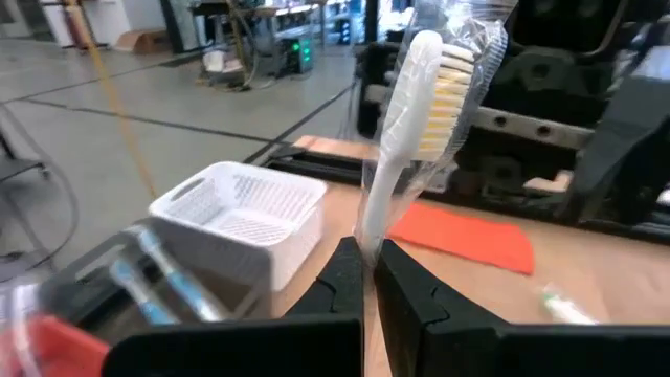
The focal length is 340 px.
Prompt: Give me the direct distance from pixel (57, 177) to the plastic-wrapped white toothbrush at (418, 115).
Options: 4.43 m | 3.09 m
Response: 3.09 m

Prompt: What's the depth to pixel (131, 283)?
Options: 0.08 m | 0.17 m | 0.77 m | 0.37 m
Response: 0.37 m

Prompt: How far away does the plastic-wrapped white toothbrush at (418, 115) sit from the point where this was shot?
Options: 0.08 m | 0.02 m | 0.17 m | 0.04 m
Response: 0.08 m

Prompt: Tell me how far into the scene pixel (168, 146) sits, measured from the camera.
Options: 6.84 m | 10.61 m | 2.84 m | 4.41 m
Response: 2.84 m

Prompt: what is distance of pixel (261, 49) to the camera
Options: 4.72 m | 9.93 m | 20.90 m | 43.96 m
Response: 4.72 m

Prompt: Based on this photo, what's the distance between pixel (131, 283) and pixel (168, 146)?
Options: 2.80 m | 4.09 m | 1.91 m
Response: 2.80 m

